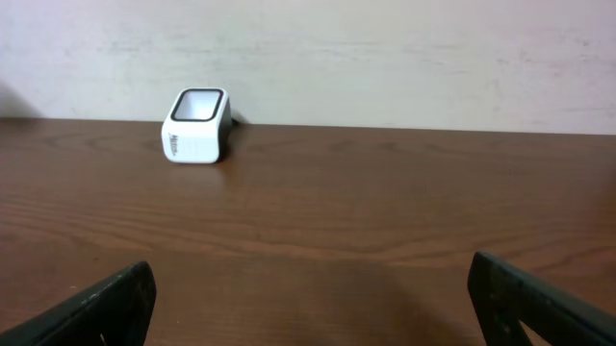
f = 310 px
1. Along the viewing direction, how far away is the surface at (563, 225), in mm?
358
2. Distance of the surface at (173, 141) from the lens, in mm?
468
3. Estimate how far the surface at (124, 255) lies from the surface at (104, 104) in the physical scene. [mm]
432
4. For this image, determine the depth of the surface at (327, 226). [mm]
363
5. Figure out the depth difference between the surface at (104, 104) and the closer surface at (124, 255)
[mm]
299
